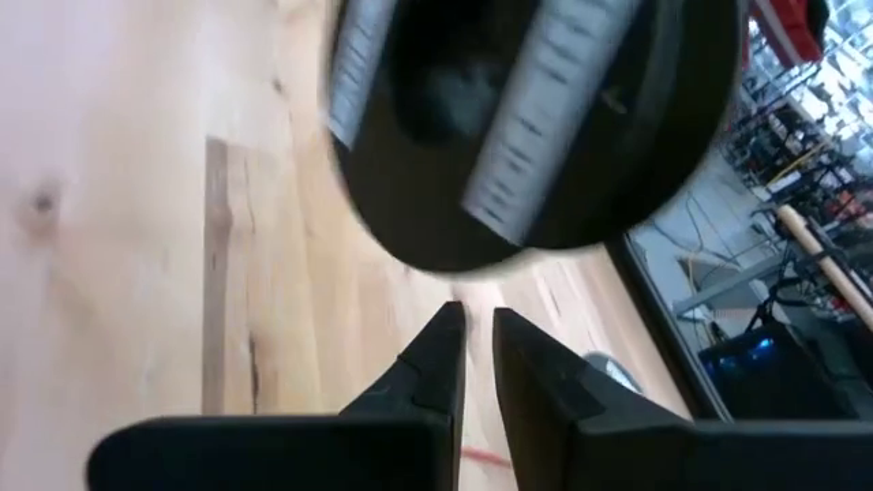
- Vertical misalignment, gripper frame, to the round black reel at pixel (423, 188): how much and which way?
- In the end effector's frame, the round black reel at pixel (423, 188)'s up/down displacement from the approach line is 1.4 inches up.
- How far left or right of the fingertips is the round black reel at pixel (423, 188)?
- The off-center distance of the round black reel at pixel (423, 188) from the gripper centerline is 0.5 inches to the left.
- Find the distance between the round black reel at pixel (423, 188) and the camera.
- The depth at the round black reel at pixel (423, 188) is 3.4 inches.
